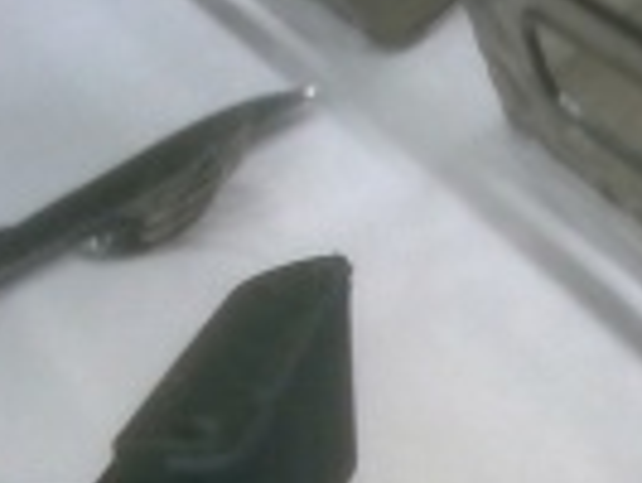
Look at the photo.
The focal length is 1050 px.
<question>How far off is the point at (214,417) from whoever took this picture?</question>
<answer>around 74 mm</answer>
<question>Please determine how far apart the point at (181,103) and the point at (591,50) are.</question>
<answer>around 164 mm</answer>
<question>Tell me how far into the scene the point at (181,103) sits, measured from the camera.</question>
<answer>around 331 mm</answer>
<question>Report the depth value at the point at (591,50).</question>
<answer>around 195 mm</answer>
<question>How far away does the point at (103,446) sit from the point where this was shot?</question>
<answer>around 268 mm</answer>
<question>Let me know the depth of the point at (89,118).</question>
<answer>around 342 mm</answer>
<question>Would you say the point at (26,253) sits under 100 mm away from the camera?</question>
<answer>no</answer>
